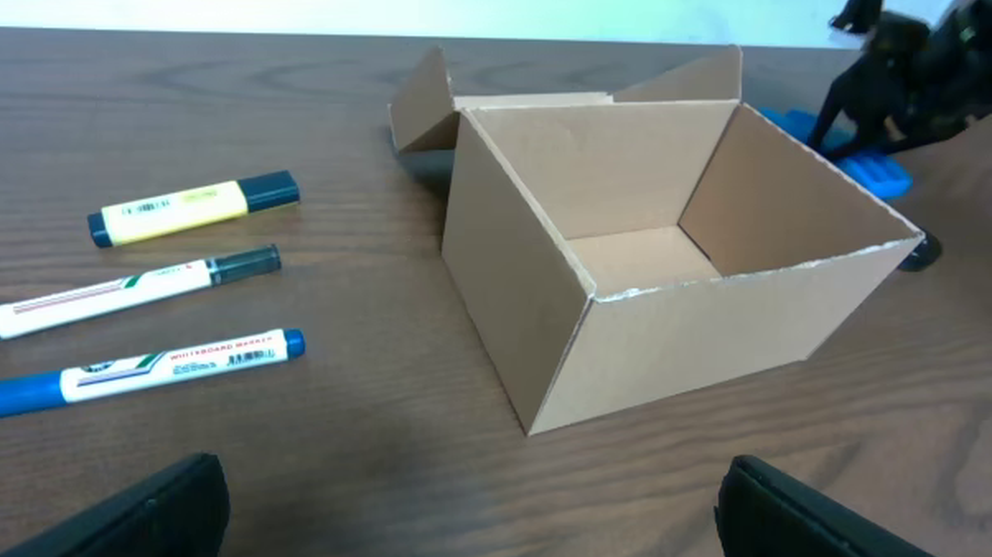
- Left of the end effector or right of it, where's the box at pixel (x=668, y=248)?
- right
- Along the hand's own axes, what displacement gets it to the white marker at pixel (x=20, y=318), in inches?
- The gripper should go 8.2 inches left, 1.8 inches down and 5.7 inches forward.
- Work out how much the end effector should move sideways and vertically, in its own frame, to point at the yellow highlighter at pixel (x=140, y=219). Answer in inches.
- You'd move 7.3 inches left and 0.8 inches down.
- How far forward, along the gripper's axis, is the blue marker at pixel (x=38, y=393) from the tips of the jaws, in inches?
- 4.3 inches forward.
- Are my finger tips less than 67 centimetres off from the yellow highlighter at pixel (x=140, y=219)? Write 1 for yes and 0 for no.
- 1
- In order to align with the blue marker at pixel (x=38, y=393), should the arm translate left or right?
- Confirmed: left.
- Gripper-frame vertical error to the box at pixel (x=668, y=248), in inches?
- The up/down offset of the box at pixel (x=668, y=248) from the tool axis, in gripper coordinates, is 2.5 inches down.
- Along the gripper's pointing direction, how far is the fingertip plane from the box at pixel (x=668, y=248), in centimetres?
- Estimated 28.6 centimetres.
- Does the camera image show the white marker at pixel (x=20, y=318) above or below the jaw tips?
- In the camera image, the white marker at pixel (x=20, y=318) is above the jaw tips.
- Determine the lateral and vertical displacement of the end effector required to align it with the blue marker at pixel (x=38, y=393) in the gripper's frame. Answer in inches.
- To line the gripper up with the blue marker at pixel (x=38, y=393) in its own frame, it should move 7.1 inches left and 2.4 inches down.
